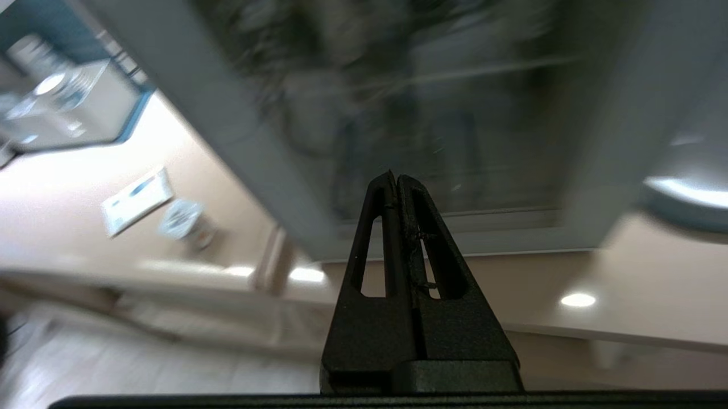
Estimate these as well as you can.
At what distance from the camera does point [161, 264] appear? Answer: 23.9 inches
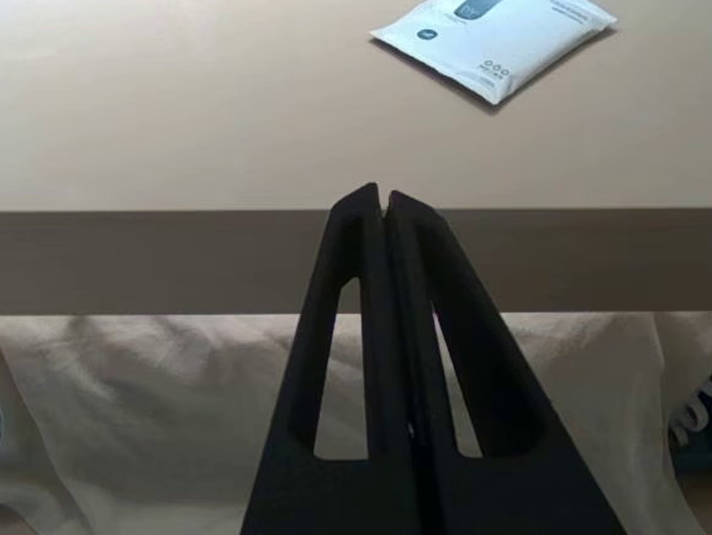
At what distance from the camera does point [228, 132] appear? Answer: 17.2 inches
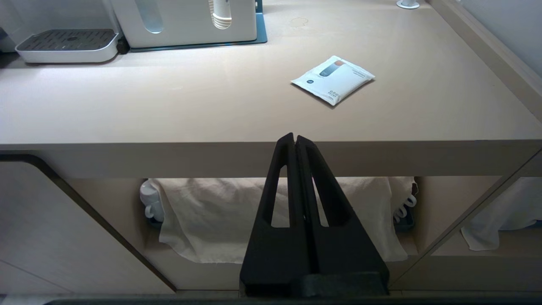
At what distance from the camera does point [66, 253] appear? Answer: 29.1 inches
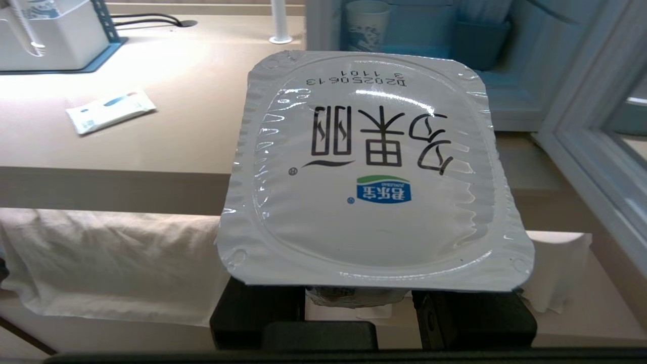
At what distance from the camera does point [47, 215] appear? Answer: 31.4 inches
